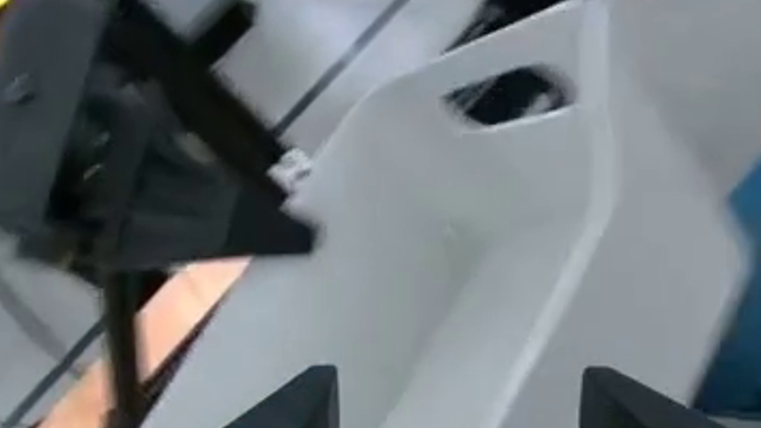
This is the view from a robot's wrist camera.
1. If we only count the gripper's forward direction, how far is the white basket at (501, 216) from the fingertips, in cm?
About 18.0 cm.
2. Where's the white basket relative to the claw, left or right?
Right.
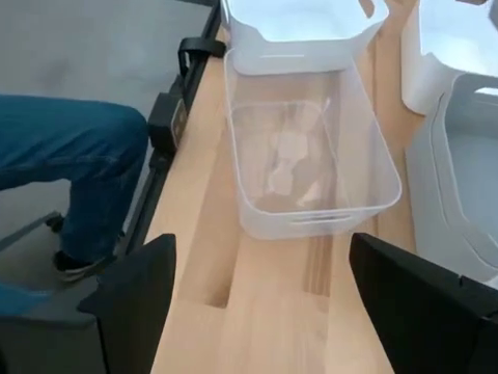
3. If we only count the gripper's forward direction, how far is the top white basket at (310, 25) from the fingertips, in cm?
About 40.8 cm.
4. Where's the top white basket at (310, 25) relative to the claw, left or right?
Right.
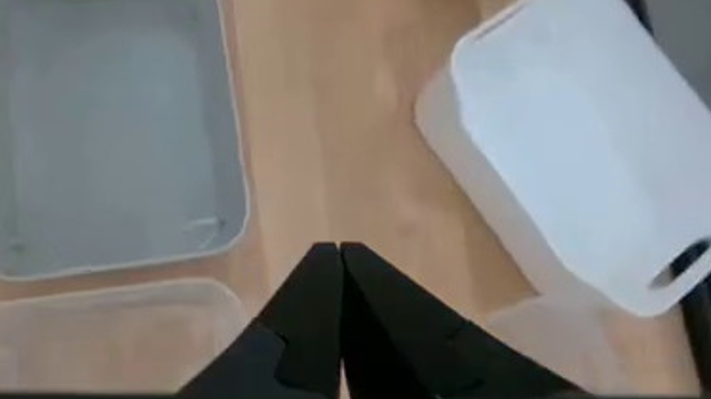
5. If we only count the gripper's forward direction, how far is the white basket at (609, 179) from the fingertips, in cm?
About 31.4 cm.
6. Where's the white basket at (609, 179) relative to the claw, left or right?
Right.
